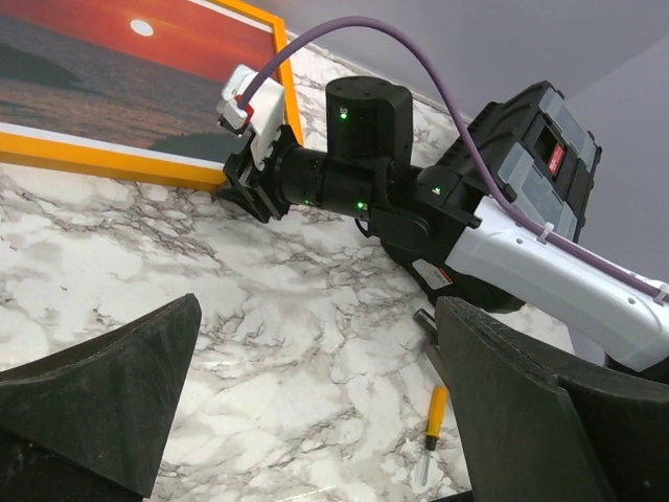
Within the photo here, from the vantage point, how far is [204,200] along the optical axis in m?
0.486

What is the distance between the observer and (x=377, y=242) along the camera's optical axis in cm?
62.6

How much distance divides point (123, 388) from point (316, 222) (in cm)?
48.2

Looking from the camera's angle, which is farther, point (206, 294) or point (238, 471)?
point (206, 294)

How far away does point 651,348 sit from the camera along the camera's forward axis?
0.306 metres

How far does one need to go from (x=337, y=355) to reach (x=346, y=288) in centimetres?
9.4

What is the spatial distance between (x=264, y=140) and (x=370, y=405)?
0.341 meters

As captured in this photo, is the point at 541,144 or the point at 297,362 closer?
the point at 297,362

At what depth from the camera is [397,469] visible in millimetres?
500

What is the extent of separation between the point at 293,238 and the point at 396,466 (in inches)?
12.31

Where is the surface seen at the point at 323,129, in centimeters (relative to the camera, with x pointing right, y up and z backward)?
(-2.2, 20.2, -65.2)

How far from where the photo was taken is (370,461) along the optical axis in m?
0.483

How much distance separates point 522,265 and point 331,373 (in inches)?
10.46

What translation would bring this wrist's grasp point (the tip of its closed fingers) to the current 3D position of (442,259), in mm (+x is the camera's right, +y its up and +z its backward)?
(99, 15, -211)

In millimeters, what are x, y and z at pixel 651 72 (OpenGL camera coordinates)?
(625, 364, -805)

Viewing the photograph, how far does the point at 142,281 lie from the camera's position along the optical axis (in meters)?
0.413

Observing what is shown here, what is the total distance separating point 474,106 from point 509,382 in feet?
3.176

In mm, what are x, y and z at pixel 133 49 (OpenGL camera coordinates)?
(-251, 254, -498)

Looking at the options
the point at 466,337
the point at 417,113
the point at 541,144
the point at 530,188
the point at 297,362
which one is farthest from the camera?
the point at 417,113

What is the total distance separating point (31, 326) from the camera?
13.74 inches

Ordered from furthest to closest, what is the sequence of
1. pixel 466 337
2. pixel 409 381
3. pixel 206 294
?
pixel 409 381
pixel 206 294
pixel 466 337

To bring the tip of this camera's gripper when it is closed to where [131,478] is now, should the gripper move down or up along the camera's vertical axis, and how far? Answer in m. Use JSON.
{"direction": "down", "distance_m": 0.036}

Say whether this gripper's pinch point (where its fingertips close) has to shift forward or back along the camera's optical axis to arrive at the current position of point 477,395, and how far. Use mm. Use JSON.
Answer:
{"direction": "back", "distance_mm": 42}

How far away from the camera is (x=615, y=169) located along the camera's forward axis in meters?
0.839

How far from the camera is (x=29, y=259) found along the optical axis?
14.40 inches

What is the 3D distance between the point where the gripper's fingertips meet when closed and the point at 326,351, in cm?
36.9
